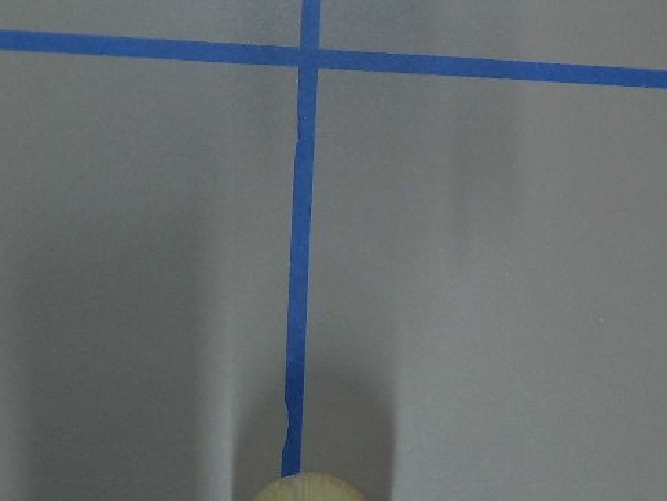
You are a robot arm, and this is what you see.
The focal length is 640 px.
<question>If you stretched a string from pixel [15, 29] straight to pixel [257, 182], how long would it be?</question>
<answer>About 15 cm.</answer>
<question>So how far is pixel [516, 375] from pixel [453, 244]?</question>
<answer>8 cm or so.</answer>
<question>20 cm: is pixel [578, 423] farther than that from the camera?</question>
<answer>Yes</answer>
